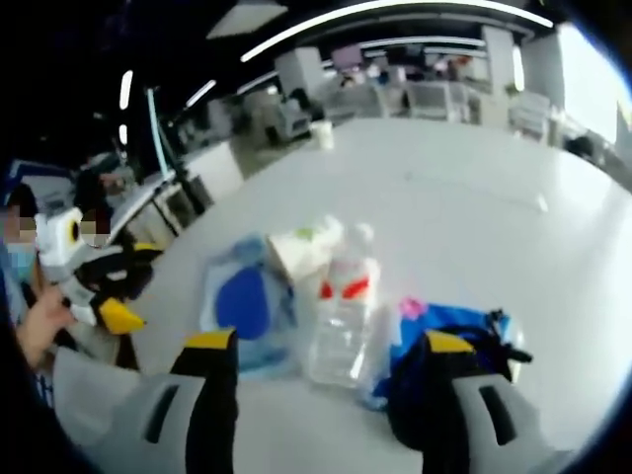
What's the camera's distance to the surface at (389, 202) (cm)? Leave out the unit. 33.5
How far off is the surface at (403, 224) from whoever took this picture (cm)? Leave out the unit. 29.0
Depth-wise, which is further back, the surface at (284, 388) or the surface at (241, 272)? surface at (241, 272)
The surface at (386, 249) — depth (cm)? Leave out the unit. 26.4
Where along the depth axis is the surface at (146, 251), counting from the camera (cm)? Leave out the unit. 21.1
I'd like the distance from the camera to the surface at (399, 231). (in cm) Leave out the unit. 28.2
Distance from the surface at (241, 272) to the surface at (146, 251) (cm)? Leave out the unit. 14.7
